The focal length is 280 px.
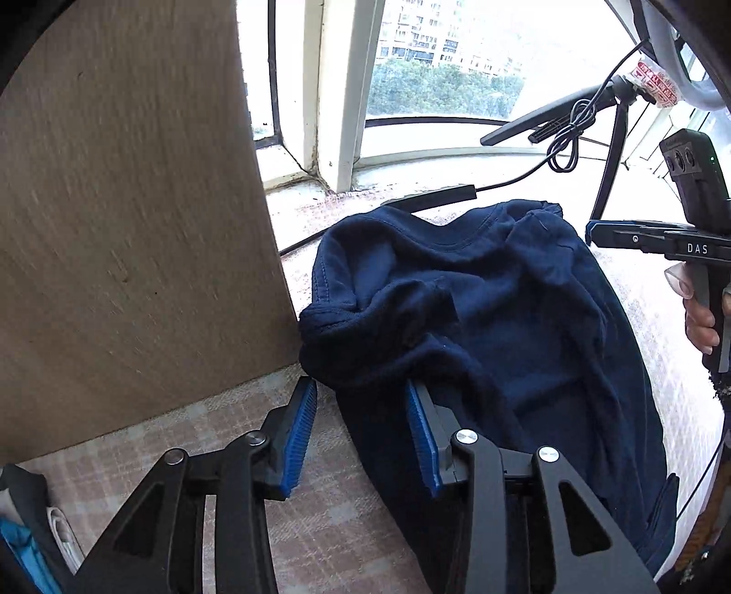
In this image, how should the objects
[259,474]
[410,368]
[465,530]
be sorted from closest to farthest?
[465,530]
[259,474]
[410,368]

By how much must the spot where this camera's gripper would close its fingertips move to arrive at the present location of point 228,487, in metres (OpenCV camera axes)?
(-0.032, 0.009, -0.078)

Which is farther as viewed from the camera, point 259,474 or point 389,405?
point 389,405

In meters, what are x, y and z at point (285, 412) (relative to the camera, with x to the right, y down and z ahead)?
(-0.028, 0.038, 0.096)

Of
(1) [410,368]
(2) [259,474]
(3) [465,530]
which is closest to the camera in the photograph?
(3) [465,530]

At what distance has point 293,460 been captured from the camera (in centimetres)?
7.5

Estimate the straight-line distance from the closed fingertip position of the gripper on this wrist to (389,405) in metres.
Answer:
0.02

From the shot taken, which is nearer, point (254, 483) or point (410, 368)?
point (254, 483)

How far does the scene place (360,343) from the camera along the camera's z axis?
0.12 meters

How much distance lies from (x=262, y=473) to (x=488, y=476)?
59 millimetres

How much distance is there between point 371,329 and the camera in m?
0.12

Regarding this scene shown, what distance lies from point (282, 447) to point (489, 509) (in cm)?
6.0

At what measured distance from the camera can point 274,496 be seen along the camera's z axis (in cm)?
6.1

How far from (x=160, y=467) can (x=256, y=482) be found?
30mm

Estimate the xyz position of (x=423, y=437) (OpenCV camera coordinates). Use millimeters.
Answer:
(20, 41, 82)

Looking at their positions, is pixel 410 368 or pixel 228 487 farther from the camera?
pixel 410 368

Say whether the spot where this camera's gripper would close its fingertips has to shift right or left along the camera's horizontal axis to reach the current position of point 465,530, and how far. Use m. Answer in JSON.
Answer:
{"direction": "right", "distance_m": 0.022}

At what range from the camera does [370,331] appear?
11.5 centimetres

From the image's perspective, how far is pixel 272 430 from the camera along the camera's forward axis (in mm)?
84

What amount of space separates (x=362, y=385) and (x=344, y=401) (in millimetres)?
20

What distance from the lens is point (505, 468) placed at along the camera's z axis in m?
0.06

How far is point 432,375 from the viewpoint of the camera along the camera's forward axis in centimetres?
12.4

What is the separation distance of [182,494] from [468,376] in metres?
0.13

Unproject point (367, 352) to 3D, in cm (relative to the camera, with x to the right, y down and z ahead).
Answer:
(0.2, 1.9, 11.9)

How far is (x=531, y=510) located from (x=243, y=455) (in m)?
0.08

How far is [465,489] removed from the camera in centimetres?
6.1
